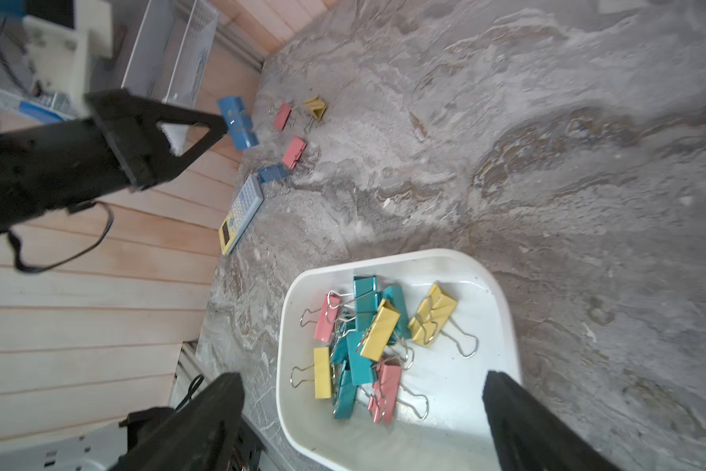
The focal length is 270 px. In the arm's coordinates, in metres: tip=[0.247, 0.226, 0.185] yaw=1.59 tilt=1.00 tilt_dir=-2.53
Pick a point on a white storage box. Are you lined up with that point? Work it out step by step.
White storage box: at (453, 420)
Going straight down, the gripper lands at: (504, 353)
Offset right in the picture: about -0.050 m
Offset up in the picture: about -0.054 m
Picture right, in the arm's axes = (cos(yaw), sin(yaw)) = (cos(1.59), sin(1.59)) = (-0.019, 1.000)
Picture up, in the arm's axes = (-sin(yaw), cos(yaw)) = (-1.000, -0.019)
Move = offset right * picture right + offset up * picture up = -0.050 * (-0.019, 1.000) + (-0.054) * (-1.000, -0.019) = (0.055, -0.049) m
Target = tip + move = (0.247, 0.226) + (0.055, -0.049) = (0.302, 0.177) m
Distance to move = sqrt(0.055^2 + (-0.049)^2) = 0.074 m
Lined up (within 0.02 m)? 0.074 >= 0.02, so no
